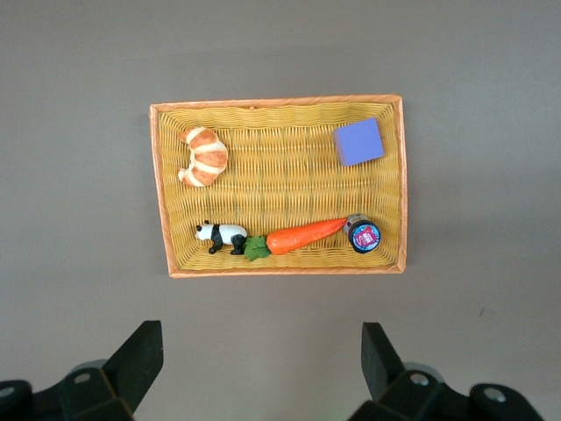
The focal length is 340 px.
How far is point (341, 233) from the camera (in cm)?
60.4
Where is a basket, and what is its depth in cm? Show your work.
Position in the image: (283, 180)
Endpoints: (157, 192), (406, 182)
Size in the image = √((406 − 157)² + (192 − 182)²) = 249 px
True size ≈ 39.9 cm
Depth = focal length × true size / size in the image = 340 × 39.9 / 249 = 54.5 cm
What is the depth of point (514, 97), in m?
0.57
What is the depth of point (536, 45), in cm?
56.1
